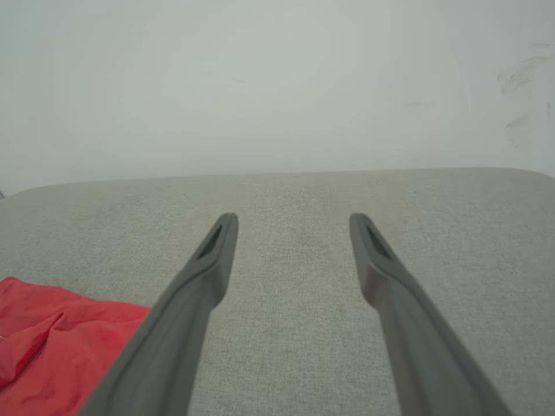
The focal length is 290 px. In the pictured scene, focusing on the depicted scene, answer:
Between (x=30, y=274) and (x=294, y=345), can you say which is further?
(x=30, y=274)

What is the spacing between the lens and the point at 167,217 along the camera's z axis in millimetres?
418

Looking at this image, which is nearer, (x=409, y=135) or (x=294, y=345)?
(x=294, y=345)

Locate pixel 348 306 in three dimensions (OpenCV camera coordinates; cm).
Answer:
(6.4, 9.0, 25.4)

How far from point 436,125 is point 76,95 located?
836mm

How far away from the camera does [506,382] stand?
190 mm

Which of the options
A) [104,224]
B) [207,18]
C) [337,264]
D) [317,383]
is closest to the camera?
[317,383]

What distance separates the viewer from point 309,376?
214 millimetres

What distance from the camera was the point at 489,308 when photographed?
0.23 m

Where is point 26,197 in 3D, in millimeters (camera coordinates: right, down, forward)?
(-510, -20, 572)

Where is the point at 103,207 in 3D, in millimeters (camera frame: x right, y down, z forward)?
(-292, -2, 478)

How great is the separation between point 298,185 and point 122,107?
0.50 m

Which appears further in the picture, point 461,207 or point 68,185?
point 68,185

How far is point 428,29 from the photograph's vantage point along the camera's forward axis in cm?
48.1

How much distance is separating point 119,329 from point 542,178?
0.59 m

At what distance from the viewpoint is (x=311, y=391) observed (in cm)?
20.5

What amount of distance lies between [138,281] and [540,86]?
74.8 centimetres

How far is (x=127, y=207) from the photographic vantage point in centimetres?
46.2

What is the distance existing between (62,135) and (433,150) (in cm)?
93.5

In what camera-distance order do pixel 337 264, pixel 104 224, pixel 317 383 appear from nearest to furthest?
pixel 317 383 < pixel 337 264 < pixel 104 224

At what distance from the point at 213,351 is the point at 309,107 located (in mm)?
506

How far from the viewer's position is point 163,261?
33.7 cm

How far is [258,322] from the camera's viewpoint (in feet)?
0.83
